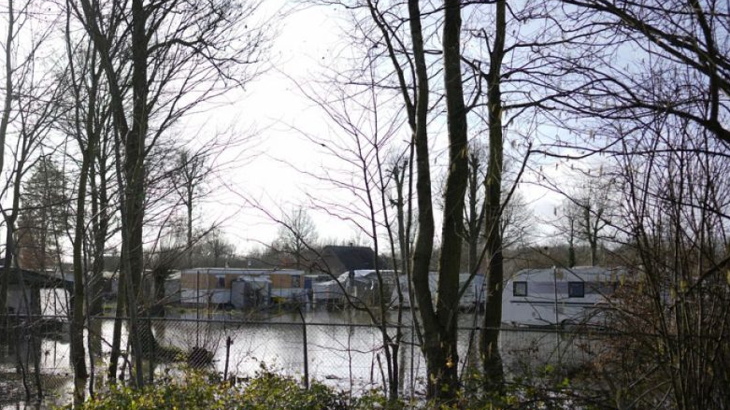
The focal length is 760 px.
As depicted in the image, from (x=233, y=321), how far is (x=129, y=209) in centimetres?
293

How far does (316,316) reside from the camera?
32302 millimetres

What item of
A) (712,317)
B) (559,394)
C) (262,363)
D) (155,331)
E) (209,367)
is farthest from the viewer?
(155,331)

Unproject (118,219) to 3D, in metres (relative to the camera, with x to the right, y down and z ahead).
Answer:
(-3.88, 0.22, 11.78)

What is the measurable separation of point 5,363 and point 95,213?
23.9 feet

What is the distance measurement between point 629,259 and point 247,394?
4.42 metres

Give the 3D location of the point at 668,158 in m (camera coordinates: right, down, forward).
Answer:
(2.38, -0.36, 6.16)

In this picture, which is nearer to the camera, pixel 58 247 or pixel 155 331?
pixel 58 247

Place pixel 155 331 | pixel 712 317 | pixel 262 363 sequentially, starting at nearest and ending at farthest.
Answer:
pixel 712 317
pixel 262 363
pixel 155 331

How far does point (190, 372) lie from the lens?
31.2ft

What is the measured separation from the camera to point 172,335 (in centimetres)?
1435

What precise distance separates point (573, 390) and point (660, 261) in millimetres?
1514

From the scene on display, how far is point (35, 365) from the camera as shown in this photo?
10.7m

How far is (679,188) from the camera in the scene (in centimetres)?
618

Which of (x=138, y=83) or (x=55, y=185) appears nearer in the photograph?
(x=138, y=83)

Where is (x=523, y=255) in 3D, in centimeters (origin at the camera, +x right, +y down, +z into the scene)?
(235, 75, 1144)

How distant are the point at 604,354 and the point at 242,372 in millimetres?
6513

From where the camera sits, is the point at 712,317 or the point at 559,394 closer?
the point at 712,317

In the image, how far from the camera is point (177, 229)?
12.0 m

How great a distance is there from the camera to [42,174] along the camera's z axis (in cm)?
1378

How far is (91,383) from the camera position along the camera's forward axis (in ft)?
30.9

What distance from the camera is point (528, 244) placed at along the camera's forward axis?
9555 mm

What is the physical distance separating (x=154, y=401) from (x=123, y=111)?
4129 mm
